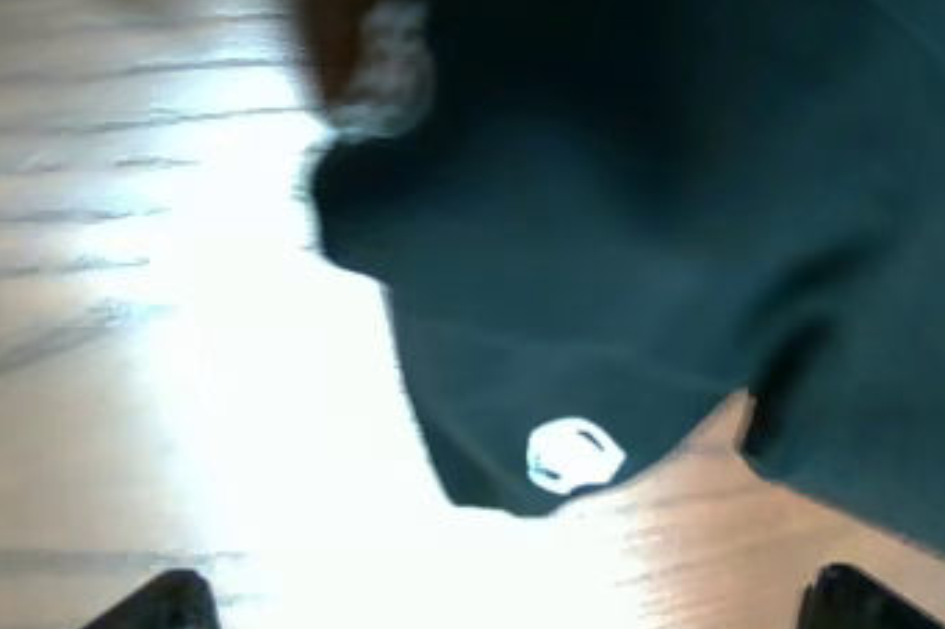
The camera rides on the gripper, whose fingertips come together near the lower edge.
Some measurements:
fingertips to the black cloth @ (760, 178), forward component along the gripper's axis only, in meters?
0.036 meters.
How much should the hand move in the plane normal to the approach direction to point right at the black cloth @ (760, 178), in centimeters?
3.2 centimeters to the right, 3.6 centimeters up.
